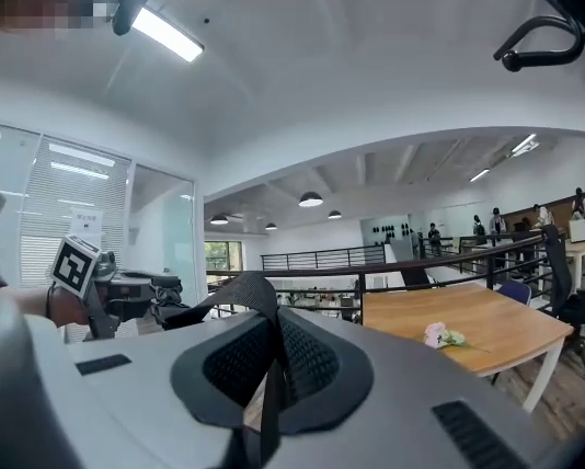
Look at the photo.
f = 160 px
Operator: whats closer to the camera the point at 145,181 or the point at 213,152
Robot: point at 145,181
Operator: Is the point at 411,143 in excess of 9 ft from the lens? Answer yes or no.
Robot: No
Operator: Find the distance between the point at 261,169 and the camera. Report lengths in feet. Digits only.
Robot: 6.4
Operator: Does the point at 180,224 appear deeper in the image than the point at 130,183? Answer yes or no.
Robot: Yes
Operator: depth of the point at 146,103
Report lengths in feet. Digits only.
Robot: 4.8
